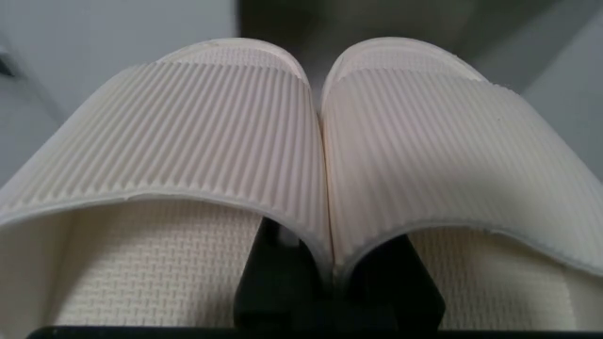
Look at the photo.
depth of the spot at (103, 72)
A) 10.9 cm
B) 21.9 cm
B) 21.9 cm
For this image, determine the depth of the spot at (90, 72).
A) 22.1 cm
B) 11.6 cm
A) 22.1 cm
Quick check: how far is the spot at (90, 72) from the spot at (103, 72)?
1.0 cm
